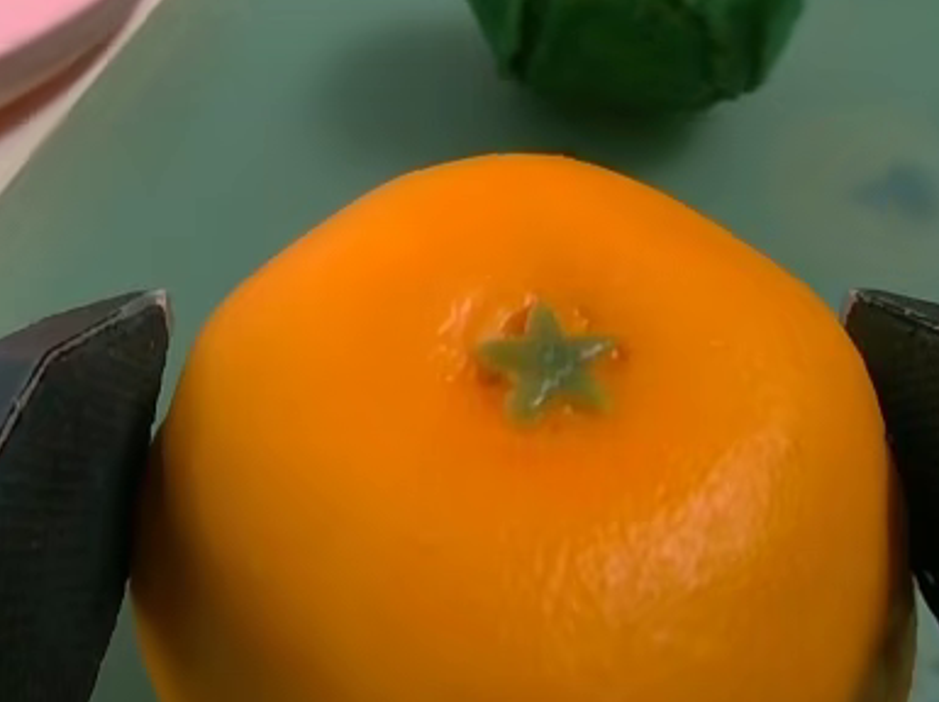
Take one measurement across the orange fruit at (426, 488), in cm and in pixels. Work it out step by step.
Actual size ≈ 6.3 cm
Opposite edges: (149, 488), (893, 488)
Size in the image = 893 - 149 = 744 px
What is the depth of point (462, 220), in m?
0.089
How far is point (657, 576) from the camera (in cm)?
6.6
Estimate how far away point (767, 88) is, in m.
0.197
